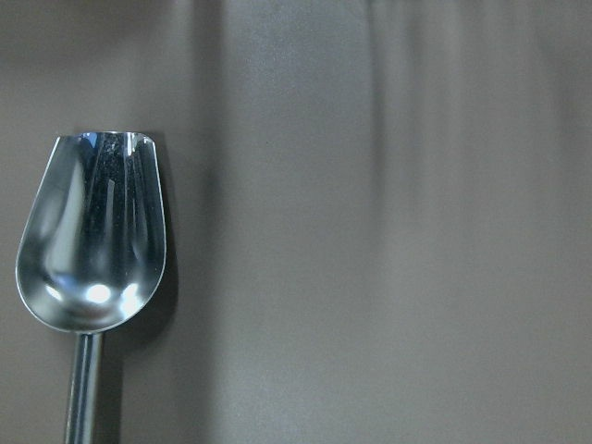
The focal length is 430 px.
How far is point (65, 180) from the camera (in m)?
0.296
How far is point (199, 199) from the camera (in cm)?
32.8
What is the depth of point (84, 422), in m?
0.269
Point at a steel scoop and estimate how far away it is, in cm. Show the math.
Pixel: (93, 240)
Opposite edges: (18, 288), (159, 288)
Apparent size = 159 - 18 = 141 px
Actual size: about 9.0 cm
Depth = focal length * actual size / apparent size = 430 * 9.0 / 141 = 27.4 cm
